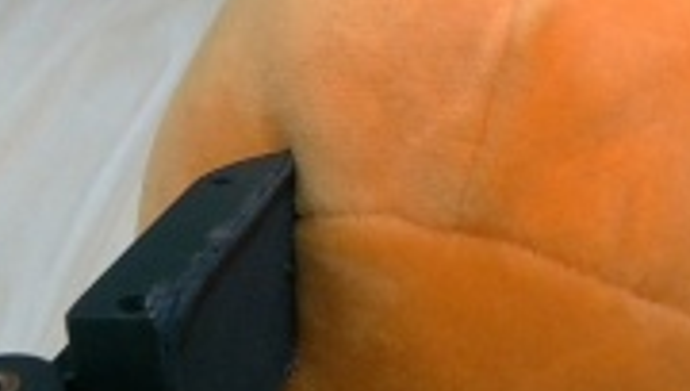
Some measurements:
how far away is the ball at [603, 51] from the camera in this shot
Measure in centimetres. 7.6 centimetres
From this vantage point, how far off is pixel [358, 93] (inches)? 3.4 inches
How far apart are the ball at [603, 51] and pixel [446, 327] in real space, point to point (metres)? 0.030 metres
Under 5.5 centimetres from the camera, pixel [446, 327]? No
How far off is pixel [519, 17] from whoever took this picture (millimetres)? 79 millimetres
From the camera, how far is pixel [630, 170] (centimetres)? 7.4 centimetres
